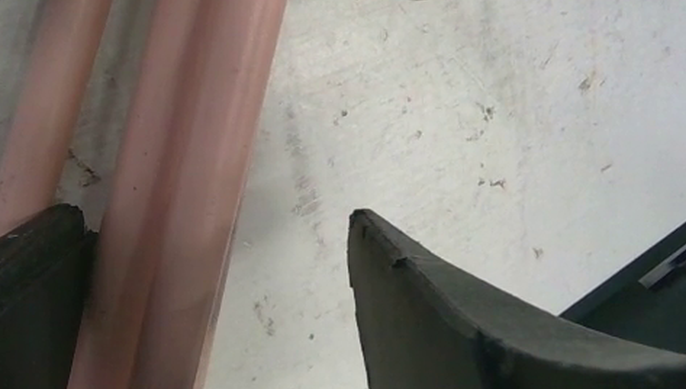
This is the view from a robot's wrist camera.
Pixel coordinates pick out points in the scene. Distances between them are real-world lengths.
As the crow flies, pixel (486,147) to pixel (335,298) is 8 cm.
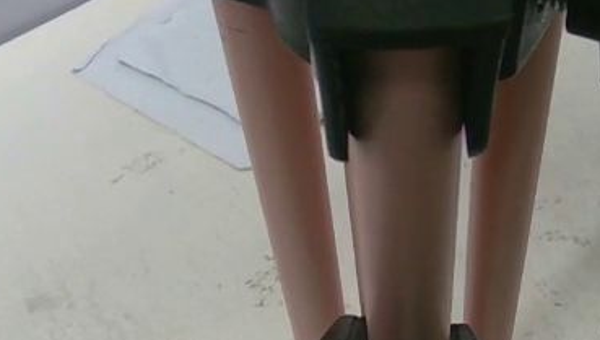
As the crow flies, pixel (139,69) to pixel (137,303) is 22 cm.
